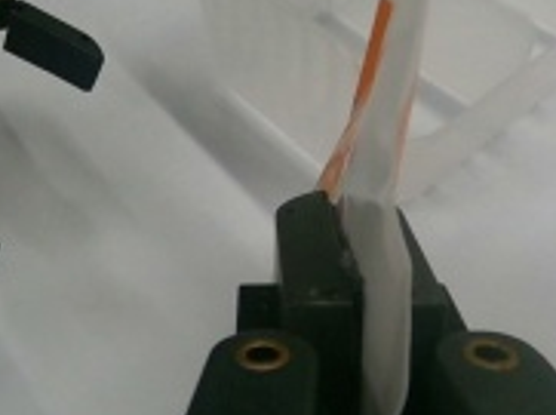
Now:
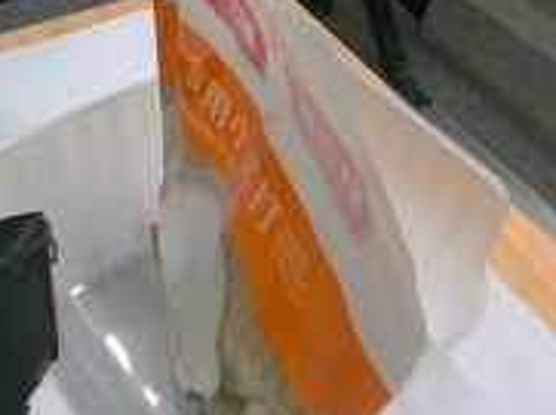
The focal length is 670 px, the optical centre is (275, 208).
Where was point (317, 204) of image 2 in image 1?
out of view
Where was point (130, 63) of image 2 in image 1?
out of view
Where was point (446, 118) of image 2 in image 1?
out of view
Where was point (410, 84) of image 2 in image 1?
out of view
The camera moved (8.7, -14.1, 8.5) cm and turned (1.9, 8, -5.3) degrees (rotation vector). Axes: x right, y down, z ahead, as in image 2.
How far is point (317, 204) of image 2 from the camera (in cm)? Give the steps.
Same point in image 1: out of view, so can't triangulate
Depth: about 16.0 cm
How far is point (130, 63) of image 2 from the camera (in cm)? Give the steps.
Same point in image 1: out of view, so can't triangulate
Depth: about 41.1 cm
